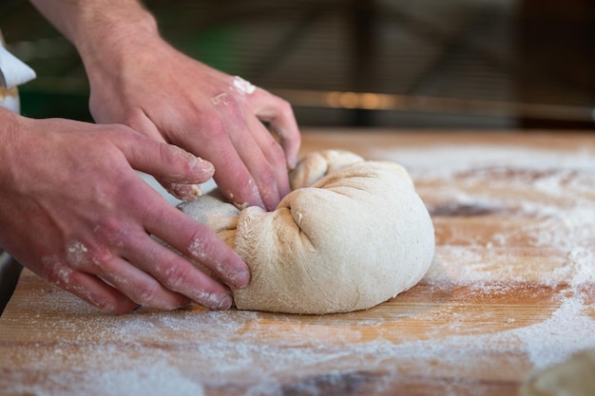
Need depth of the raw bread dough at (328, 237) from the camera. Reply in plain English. The camera is 858 mm from the raw bread dough at (328, 237).
